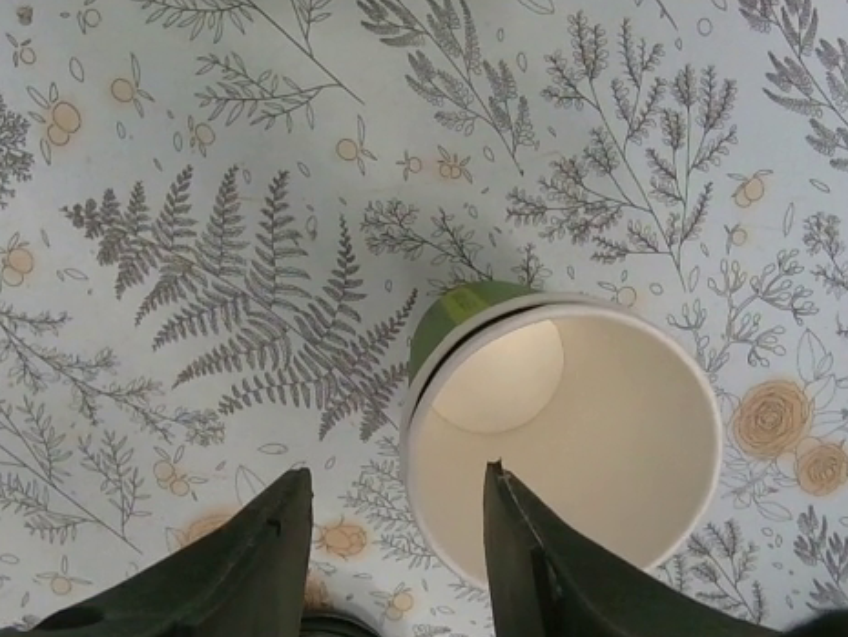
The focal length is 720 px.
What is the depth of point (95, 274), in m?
0.29
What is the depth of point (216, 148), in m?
0.28
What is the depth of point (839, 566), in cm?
36.5
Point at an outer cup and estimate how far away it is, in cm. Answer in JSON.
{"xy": [555, 384], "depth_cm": 32.2}
